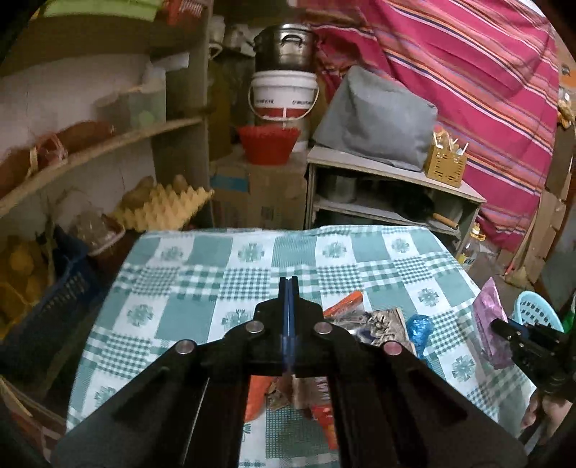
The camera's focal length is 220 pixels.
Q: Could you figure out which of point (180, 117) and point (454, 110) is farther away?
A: point (454, 110)
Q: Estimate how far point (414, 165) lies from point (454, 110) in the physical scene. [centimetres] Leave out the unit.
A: 49.3
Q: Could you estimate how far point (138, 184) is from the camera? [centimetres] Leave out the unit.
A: 70.3
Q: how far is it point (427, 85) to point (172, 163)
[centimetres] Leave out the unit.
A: 123.5
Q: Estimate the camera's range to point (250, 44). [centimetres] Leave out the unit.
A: 81.1
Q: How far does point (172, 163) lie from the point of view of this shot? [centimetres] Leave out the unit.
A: 75.5
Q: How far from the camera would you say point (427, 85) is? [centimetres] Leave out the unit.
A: 77.2
